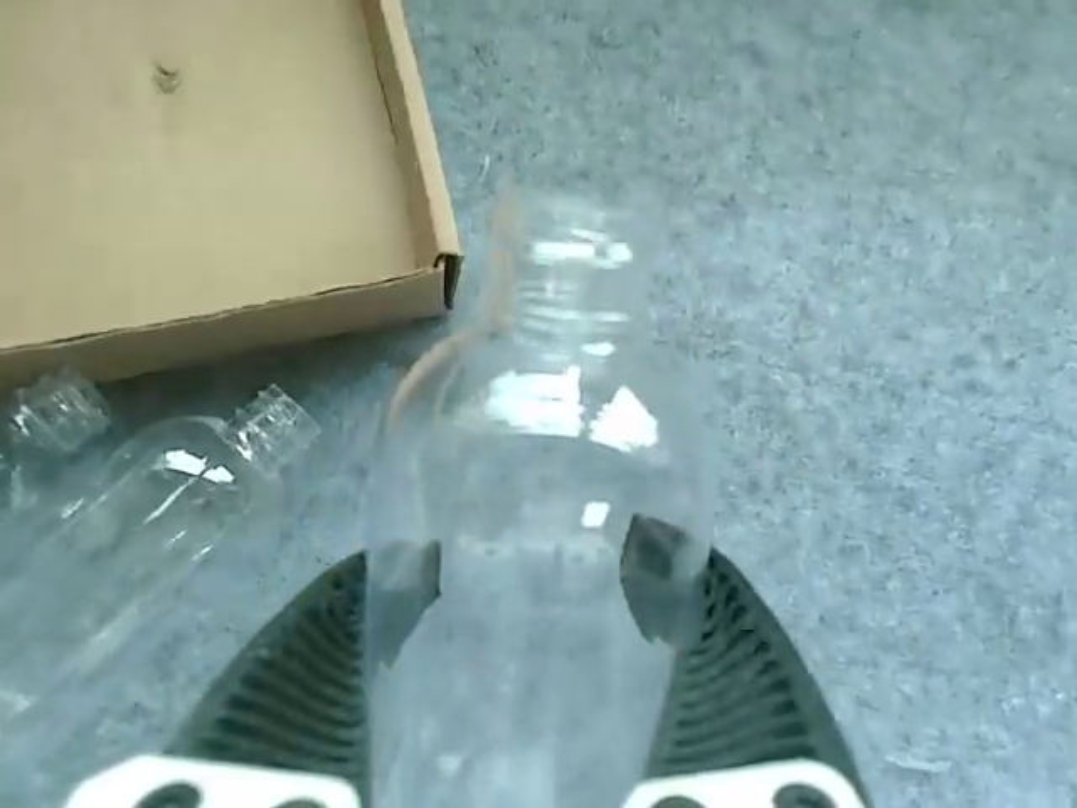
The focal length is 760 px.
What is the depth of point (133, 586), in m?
0.201
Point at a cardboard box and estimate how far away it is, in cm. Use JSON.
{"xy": [222, 177], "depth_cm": 23.0}
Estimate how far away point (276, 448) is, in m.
0.215
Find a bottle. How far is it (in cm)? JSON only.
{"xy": [177, 492], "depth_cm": 20.8}
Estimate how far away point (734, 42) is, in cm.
26.8
